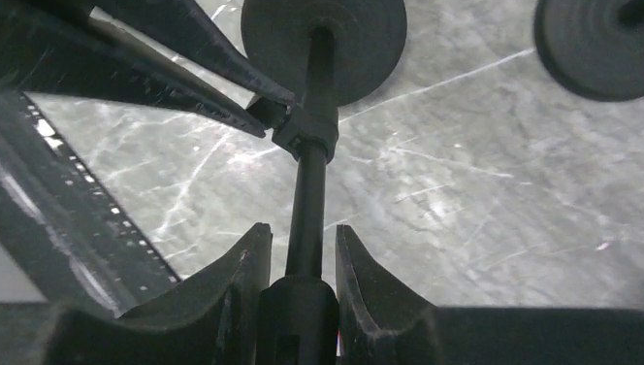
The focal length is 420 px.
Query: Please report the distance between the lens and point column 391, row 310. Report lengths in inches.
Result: 2.9 inches.
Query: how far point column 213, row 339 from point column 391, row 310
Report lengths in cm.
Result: 3.1 centimeters.
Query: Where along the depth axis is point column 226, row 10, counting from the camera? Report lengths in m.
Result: 0.344 meters.
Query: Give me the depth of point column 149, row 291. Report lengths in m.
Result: 0.378 meters.
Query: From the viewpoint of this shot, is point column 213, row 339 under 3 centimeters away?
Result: Nope.
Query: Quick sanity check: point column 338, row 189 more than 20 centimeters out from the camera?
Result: Yep.
